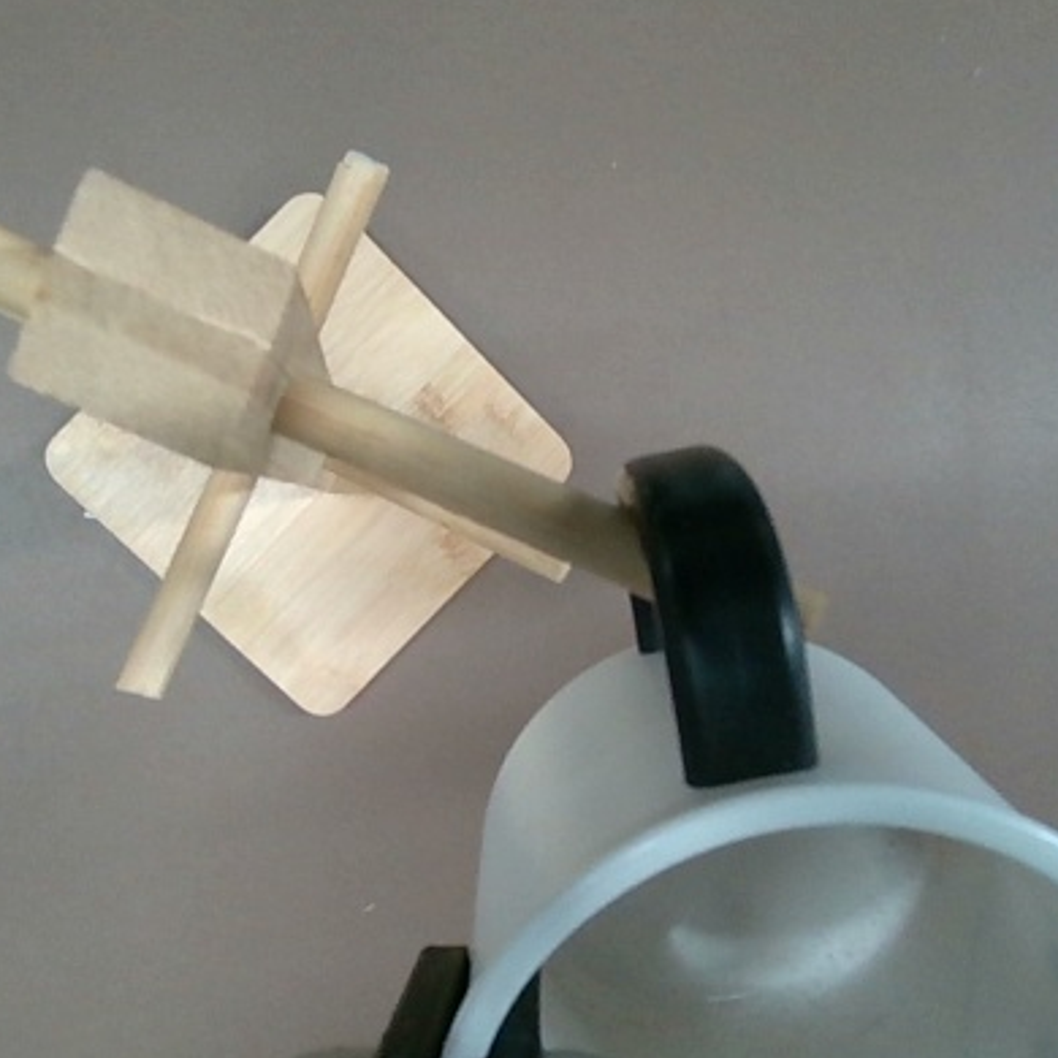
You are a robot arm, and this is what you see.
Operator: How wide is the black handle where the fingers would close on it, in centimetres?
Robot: around 1.6 centimetres
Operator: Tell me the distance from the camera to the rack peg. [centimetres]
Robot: around 16.6 centimetres
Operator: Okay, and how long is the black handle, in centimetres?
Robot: around 4.1 centimetres
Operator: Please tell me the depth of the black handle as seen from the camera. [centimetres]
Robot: around 11.9 centimetres
